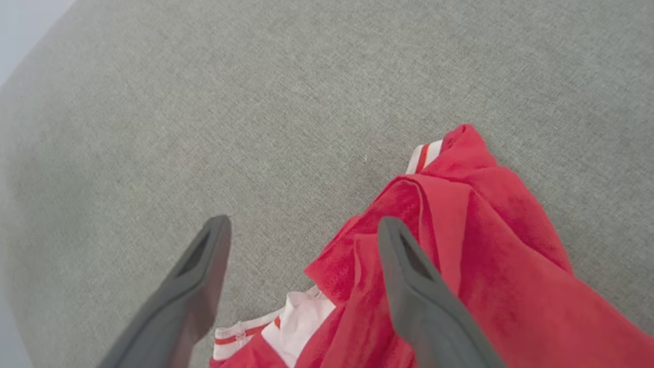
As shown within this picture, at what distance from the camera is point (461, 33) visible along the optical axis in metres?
0.245

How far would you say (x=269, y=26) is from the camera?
0.283m

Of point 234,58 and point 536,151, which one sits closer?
point 536,151

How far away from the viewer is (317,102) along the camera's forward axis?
0.814 feet

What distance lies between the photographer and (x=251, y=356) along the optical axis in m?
0.193

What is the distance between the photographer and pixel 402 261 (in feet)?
0.299

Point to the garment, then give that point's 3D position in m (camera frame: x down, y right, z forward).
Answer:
(481,284), at (0.037, 0.057, 0.146)

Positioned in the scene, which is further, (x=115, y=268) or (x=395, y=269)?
(x=115, y=268)

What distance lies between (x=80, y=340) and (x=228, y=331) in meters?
0.132

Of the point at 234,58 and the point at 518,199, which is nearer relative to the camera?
the point at 518,199

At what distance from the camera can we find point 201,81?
0.919 ft

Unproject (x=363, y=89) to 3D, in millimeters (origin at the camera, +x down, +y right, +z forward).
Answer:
(-62, 23, 244)

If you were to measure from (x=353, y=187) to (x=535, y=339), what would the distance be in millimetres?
114

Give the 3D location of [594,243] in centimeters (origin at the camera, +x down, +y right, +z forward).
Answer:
(2.8, 12.6, 18.6)

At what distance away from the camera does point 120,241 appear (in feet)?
0.851

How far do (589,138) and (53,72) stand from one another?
1.432 ft

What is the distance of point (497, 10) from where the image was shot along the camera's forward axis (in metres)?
0.247

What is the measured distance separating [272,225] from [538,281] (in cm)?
14.0
